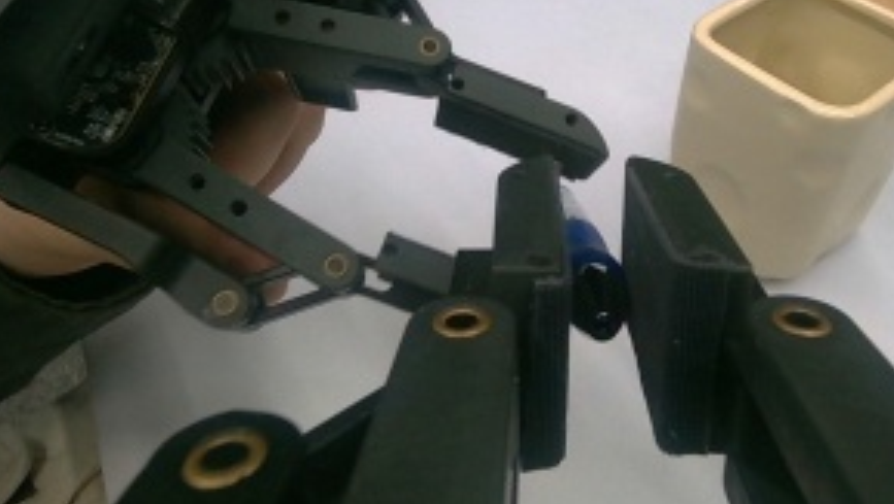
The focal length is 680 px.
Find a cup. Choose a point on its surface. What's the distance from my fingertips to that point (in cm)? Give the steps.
Where the fingertips would meet: at (569, 208), depth ≈ 11.2 cm
Cup: at (765, 143), depth ≈ 26.3 cm
Ahead = object depth − fingertip depth = 26.3 − 11.2 = 15.1 cm
Right of the fingertips ≈ 8.9 cm
Down from the fingertips ≈ -1.7 cm
Distance = √(ahead² + right² + down²) = √(15.1² + 8.9² + (-1.7)²) = 17.6 cm
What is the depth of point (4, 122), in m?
0.135
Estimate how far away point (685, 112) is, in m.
0.294
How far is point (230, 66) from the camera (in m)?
0.163
